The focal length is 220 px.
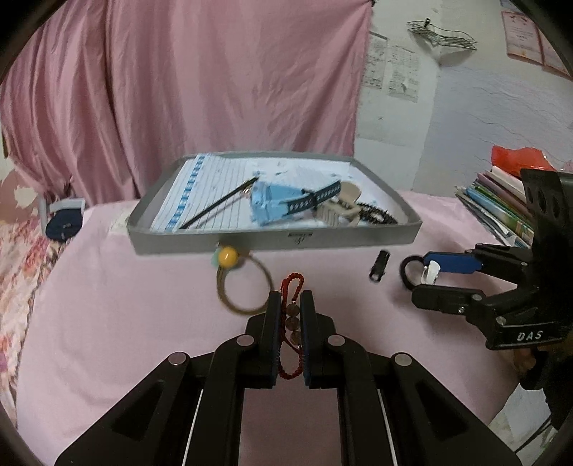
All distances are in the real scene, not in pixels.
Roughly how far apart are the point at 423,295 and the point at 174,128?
34.22 inches

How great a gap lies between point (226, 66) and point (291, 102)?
0.267 metres

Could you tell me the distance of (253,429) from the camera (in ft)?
0.315

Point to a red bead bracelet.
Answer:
[291,284]

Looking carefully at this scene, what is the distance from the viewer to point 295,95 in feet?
2.100

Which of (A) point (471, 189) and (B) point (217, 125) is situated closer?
(A) point (471, 189)

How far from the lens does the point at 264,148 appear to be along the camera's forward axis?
762 millimetres

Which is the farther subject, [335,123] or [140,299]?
[335,123]

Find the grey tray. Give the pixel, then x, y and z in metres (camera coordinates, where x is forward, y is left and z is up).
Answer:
(272, 245), at (0.218, 0.015, -0.003)

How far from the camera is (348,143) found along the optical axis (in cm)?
80.0

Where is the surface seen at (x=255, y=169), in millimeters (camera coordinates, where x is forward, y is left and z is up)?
(390, 59, 135)

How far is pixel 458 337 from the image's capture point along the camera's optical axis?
0.487 ft

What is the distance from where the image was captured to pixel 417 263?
0.753 feet

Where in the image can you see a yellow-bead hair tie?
(243,283)

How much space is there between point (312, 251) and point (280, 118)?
64.2 cm

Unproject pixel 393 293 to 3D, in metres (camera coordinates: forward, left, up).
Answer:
(0.193, -0.103, -0.050)

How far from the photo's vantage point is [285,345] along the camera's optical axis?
0.147 m

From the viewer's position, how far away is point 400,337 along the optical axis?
6.06 inches

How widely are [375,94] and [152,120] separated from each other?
0.906 m

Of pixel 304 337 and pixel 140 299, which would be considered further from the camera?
pixel 140 299

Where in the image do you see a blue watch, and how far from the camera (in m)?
(275,204), 0.231 m
